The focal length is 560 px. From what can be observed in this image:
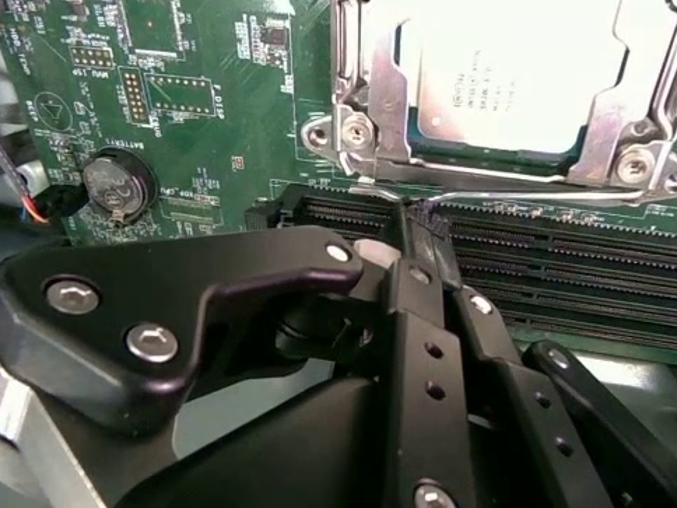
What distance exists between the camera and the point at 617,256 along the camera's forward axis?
14.9 centimetres

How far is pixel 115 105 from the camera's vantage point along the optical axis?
0.168m

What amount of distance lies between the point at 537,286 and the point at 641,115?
5.7cm

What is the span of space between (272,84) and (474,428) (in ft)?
0.339

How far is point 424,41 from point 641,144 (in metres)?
0.057

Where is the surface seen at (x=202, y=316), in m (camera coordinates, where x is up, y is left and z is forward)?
(-0.009, 0.020, 0.082)

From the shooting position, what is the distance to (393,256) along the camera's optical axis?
4.87 inches

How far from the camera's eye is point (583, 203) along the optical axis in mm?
146

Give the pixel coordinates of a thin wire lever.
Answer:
(543, 195)

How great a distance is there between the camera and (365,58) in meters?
0.133

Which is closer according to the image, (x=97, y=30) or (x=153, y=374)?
(x=153, y=374)

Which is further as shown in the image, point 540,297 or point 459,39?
point 540,297

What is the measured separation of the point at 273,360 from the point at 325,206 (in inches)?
2.50

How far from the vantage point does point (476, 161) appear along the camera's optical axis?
0.143 m

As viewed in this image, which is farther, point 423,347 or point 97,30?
point 97,30

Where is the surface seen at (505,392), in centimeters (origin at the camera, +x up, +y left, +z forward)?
(-2.4, -2.9, 9.3)

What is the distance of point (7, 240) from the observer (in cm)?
22.6

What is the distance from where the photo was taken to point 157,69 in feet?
0.516
